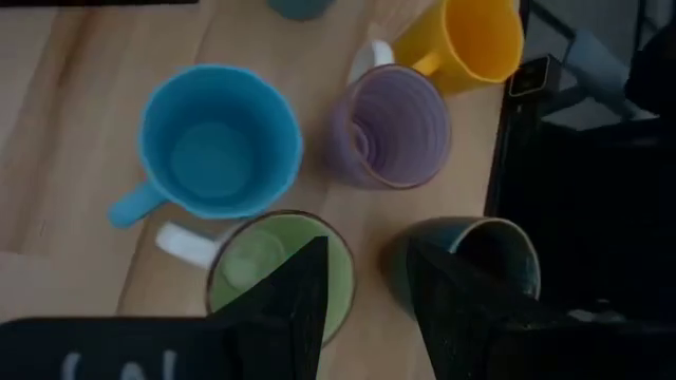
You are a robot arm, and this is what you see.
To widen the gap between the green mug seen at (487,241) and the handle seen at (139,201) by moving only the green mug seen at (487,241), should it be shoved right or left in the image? right
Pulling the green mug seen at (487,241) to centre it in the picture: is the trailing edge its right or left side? right
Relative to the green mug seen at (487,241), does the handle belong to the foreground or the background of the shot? the foreground
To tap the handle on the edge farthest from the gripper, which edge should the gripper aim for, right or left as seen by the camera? left
